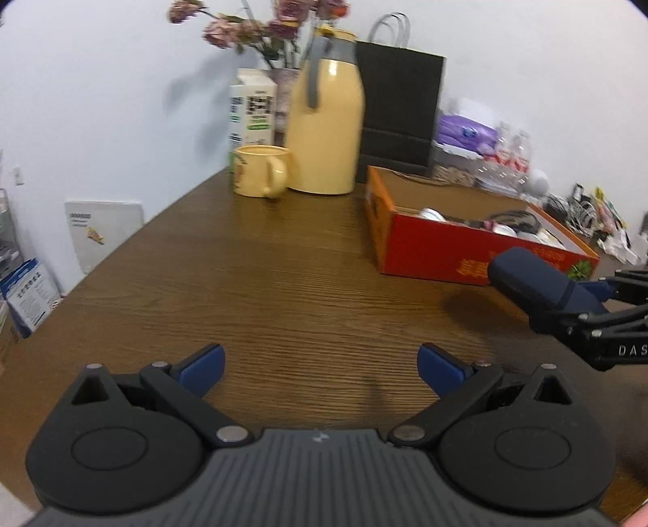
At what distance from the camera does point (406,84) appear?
54.3 cm.

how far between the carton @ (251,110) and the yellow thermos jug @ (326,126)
17.5 cm.

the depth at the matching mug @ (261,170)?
46.9 cm.

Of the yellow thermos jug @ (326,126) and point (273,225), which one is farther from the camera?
The yellow thermos jug @ (326,126).

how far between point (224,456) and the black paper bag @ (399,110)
67.8 cm.

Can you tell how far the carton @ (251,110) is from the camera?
53.2 cm.

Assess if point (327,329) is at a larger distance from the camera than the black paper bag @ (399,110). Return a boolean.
False

